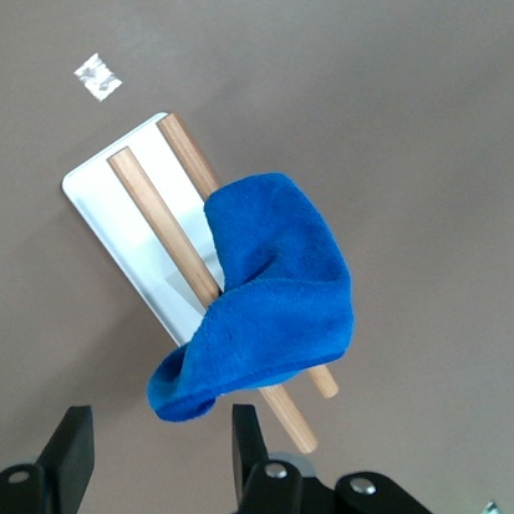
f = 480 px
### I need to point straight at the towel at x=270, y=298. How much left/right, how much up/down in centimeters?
Right: 5.1 cm / up: 2.8 cm.

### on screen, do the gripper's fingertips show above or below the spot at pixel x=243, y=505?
Above.

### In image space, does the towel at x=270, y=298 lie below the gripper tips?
No.

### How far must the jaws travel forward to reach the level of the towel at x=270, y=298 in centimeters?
9.0 cm.

